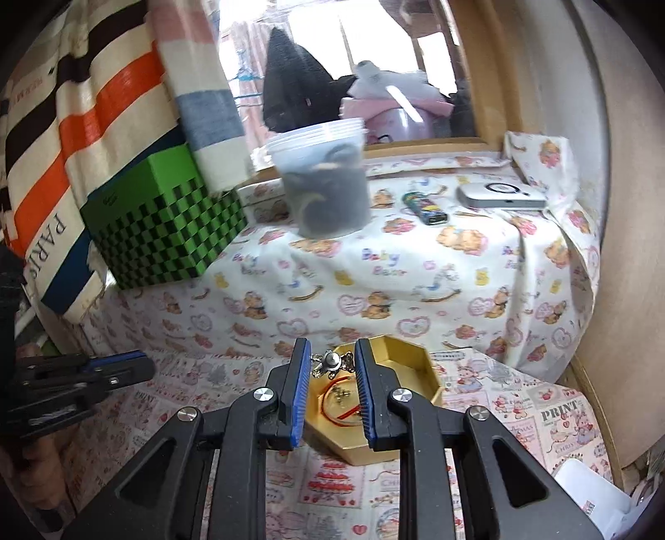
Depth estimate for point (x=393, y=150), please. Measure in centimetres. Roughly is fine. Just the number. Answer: 30
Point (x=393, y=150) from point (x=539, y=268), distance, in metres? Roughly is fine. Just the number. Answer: 0.23
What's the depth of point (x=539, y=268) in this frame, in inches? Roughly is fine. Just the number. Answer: 7
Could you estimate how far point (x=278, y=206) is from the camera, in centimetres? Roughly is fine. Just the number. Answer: 32
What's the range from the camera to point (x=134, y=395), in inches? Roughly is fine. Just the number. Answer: 11
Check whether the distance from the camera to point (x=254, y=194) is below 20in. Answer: yes
